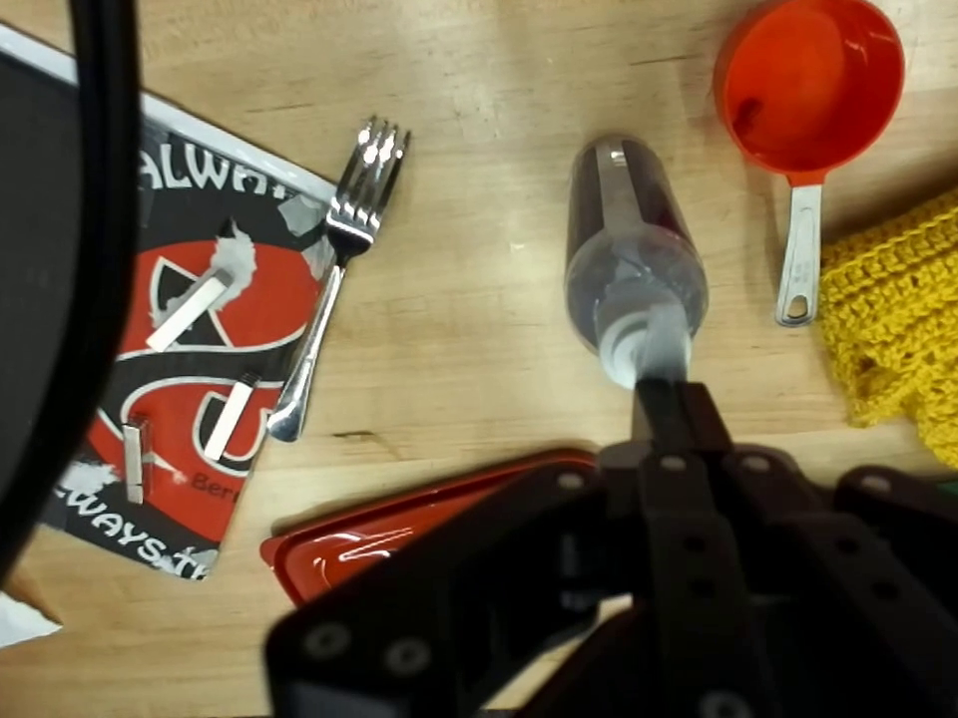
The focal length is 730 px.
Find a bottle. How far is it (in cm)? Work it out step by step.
Pixel: (634, 265)
Edges: (567, 270), (695, 250)
Span in pixels = sqrt((695 - 567)^2 + (270 - 250)^2) = 130 px
Physical span ≈ 4.1 cm
Distance = focal length * physical span / span in pixels = 730 * 4.1 / 130 = 23.0 cm
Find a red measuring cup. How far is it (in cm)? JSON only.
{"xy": [810, 66], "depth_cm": 32.9}
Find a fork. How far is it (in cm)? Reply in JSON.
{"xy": [363, 192], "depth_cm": 36.5}
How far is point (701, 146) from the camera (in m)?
0.35
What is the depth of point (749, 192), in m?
0.36
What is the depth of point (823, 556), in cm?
9.5
